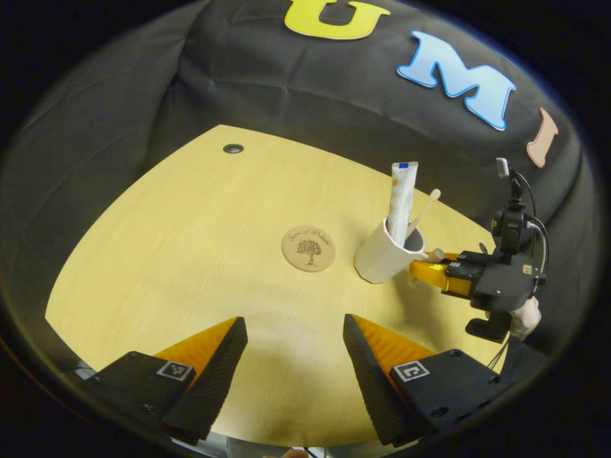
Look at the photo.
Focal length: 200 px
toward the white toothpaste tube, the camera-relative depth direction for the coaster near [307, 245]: closer
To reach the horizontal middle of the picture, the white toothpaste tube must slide left.
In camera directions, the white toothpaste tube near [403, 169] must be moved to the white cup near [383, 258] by 0.6 centimetres to the left, 13.7 centimetres down and 6.1 centimetres forward.
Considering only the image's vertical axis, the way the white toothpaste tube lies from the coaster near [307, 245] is up.
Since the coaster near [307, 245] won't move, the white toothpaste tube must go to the left in the image to meet it.
